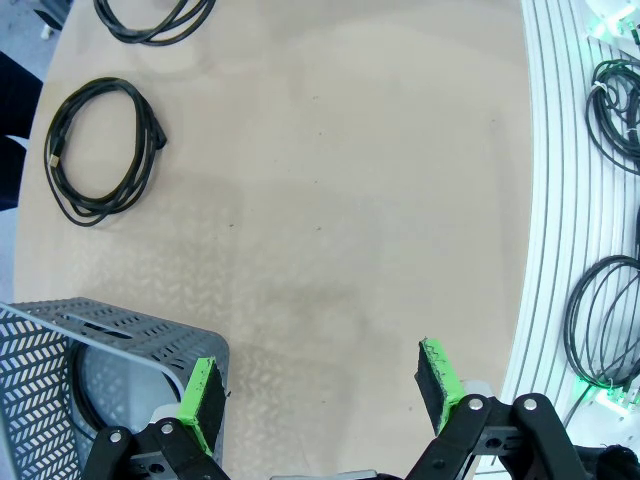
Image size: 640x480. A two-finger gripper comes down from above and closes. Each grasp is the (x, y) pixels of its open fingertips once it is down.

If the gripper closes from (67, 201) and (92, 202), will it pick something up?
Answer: No

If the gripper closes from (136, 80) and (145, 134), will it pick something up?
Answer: No

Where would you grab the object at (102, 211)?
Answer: [[74, 218], [85, 184]]

